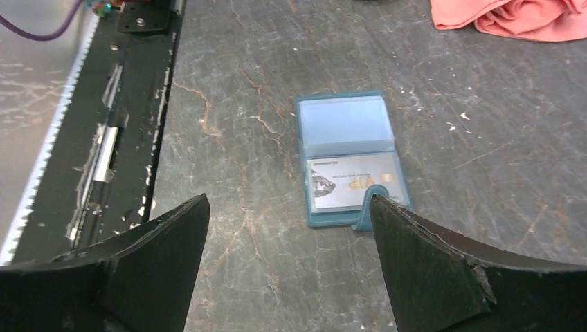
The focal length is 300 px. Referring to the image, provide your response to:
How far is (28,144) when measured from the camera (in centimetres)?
33.2

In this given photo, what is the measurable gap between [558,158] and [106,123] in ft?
1.652

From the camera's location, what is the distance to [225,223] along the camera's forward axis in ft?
0.954

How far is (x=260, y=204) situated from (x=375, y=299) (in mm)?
135

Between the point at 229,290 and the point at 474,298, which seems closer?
the point at 474,298

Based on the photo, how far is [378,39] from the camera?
40.9 centimetres

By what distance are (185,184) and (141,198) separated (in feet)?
0.148

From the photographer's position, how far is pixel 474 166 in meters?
0.316

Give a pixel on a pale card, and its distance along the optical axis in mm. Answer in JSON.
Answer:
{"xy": [353, 182], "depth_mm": 297}

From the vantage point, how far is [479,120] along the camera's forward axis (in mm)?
343

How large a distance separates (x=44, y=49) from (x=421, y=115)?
0.501m

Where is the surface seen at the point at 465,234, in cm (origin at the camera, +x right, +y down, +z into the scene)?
(16.4, 6.4, 28.1)

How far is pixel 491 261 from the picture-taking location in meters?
0.066

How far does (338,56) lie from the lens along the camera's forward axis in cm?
39.5

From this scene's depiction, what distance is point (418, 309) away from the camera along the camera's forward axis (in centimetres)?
9.3

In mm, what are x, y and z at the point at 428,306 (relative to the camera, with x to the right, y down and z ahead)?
(40, 41, 86)

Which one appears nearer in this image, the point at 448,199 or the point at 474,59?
the point at 448,199

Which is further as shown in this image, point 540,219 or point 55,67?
point 55,67
